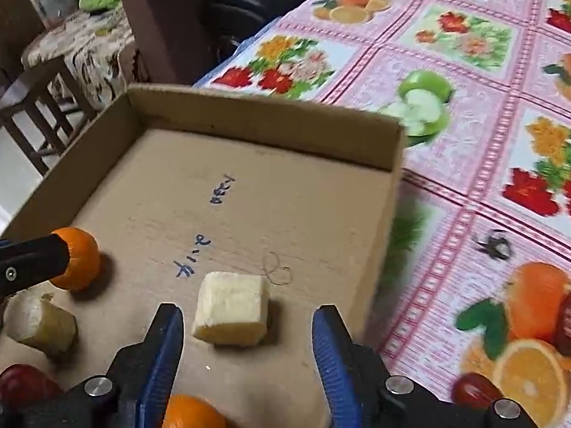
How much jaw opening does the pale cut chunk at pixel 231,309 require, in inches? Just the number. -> 1.2
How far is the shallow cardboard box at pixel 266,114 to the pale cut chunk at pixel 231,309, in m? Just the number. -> 0.125
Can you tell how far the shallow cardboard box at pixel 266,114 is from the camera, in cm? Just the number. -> 22.5
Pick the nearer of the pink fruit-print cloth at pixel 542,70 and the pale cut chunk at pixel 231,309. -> pale cut chunk
